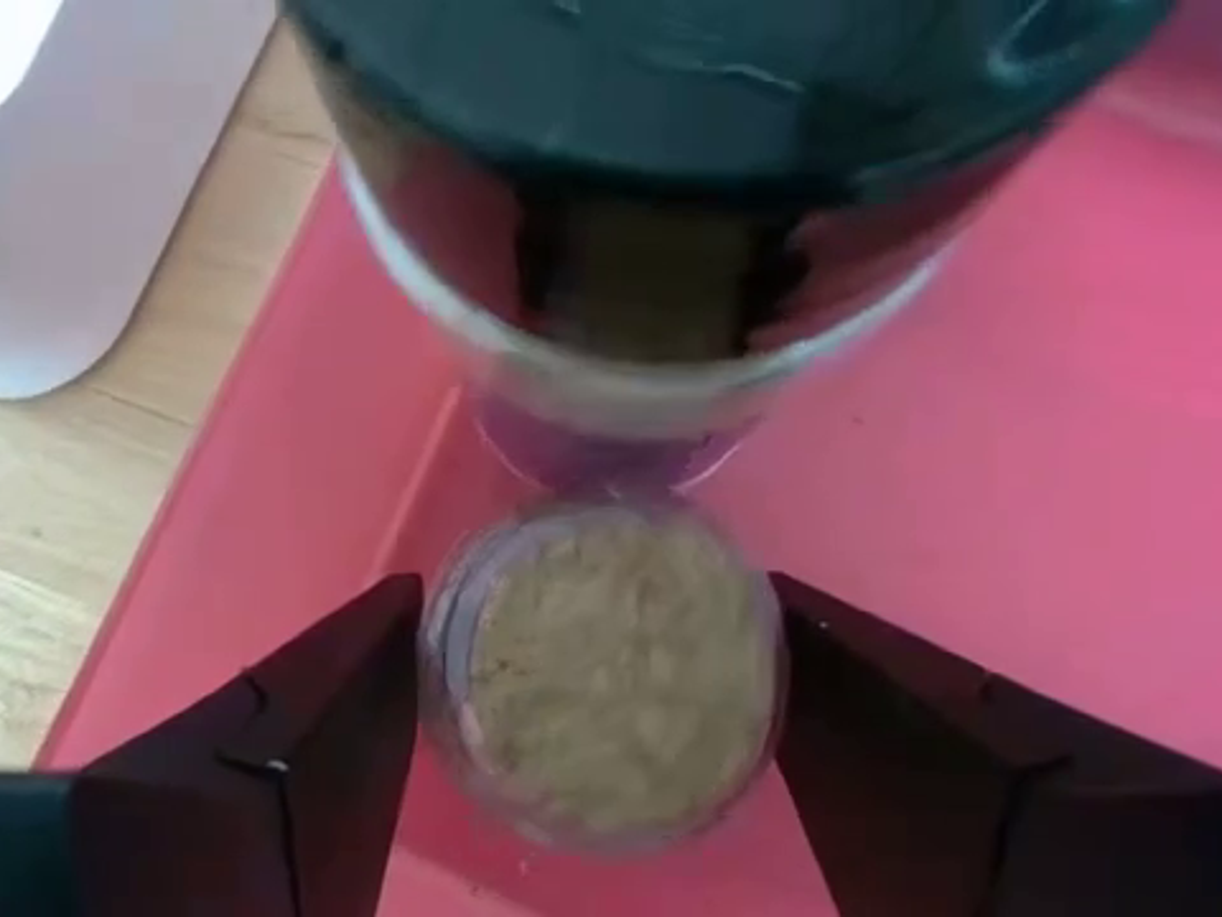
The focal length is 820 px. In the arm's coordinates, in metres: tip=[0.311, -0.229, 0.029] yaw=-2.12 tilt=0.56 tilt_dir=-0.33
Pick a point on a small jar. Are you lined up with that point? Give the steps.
Small jar: pixel (607, 668)
Spot straight below the gripper: (582, 603)
Gap right in the image ≈ 0.003 m
Gap up in the image ≈ -0.007 m
Image right, in the arm's axes = (cos(yaw), sin(yaw)) = (cos(-2.12), sin(-2.12)) = (-0.522, -0.853)
Image up, in the arm's axes = (-sin(yaw), cos(yaw)) = (0.853, -0.522)
Move = gap right · image right + gap up · image up = 0.003 · (-0.522, -0.853) + (-0.007) · (0.853, -0.522) = (-0.008, 0.001) m
New position = tip + move = (0.311, -0.229) + (-0.008, 0.001) = (0.303, -0.228) m
Length of the move = √((-0.008)² + 0.001²) = 0.008 m
Lined up (within 0.02 m)? 0.008 < 0.02, so yes
